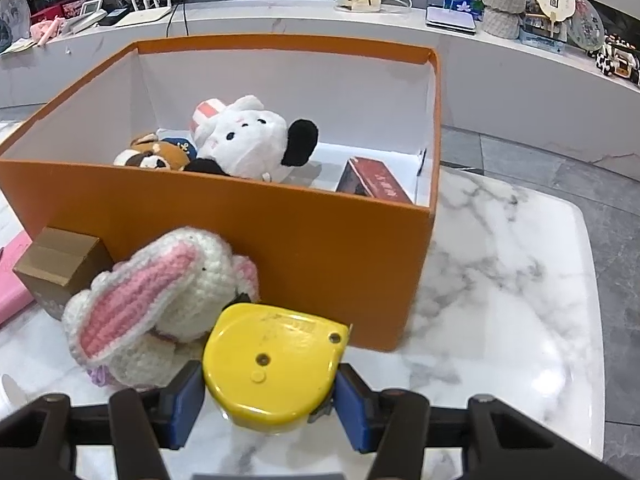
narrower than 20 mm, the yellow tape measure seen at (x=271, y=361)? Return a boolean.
false
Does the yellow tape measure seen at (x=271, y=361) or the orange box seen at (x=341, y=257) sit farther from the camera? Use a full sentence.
Between the yellow tape measure seen at (x=271, y=361) and the orange box seen at (x=341, y=257), the object deeper in the scene is the orange box.
